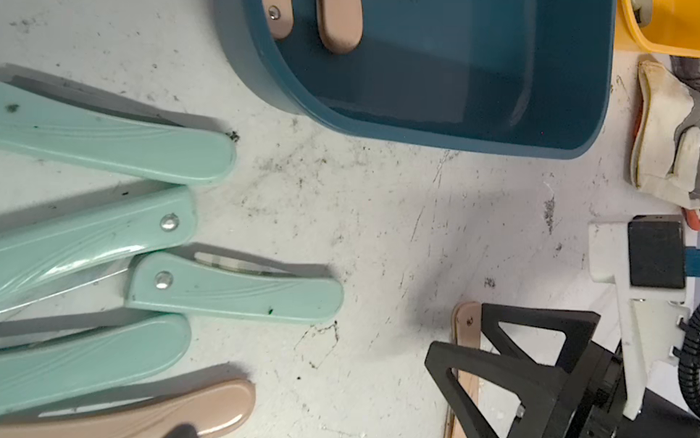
the spot at [83, 373] camera range = 21.2 centimetres
range the spot at [83, 373] to the spot at [229, 193] = 8.2 centimetres
the spot at [211, 92] / the spot at [486, 11] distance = 18.6 centimetres
distance the spot at [18, 401] to the spot at [340, 68] = 17.7 centimetres
camera-to-spot at [486, 11] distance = 30.8 centimetres
depth reading for the spot at [180, 13] = 21.9 centimetres
which nearer the spot at [340, 68] or the spot at [18, 401] = the spot at [18, 401]
the spot at [229, 193] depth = 23.9 centimetres
